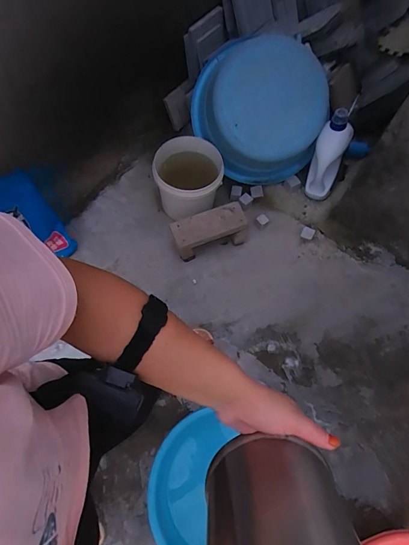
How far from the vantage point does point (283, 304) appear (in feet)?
4.35

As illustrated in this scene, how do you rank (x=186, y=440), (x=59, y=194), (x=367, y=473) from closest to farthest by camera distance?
(x=186, y=440) < (x=367, y=473) < (x=59, y=194)

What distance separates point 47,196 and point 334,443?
4.458 ft

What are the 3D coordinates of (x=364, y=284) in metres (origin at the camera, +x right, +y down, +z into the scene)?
(0.620, 0.046, 1.345)

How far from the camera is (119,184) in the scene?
60.79 inches

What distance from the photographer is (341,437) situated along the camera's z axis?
46.48 inches

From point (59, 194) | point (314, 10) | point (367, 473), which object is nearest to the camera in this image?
point (367, 473)

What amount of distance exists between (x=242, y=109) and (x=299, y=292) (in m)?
0.72

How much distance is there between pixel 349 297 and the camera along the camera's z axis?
1.35 metres

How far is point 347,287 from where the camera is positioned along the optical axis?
4.459ft

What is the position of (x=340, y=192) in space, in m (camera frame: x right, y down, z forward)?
(0.559, -0.327, 1.422)

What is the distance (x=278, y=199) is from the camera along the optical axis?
1.44 meters

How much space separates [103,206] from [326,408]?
115.4cm

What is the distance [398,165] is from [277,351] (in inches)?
28.45

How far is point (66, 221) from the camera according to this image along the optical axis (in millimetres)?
1370

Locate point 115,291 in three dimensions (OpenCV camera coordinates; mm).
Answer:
(-89, 19, 346)

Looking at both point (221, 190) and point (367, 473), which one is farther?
point (221, 190)

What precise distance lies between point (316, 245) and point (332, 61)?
31.75 inches

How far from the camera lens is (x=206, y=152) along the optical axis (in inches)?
51.33

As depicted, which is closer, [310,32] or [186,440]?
[186,440]

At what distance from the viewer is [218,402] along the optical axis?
14.52 inches

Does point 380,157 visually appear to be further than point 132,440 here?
No

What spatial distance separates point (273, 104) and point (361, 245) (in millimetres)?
628
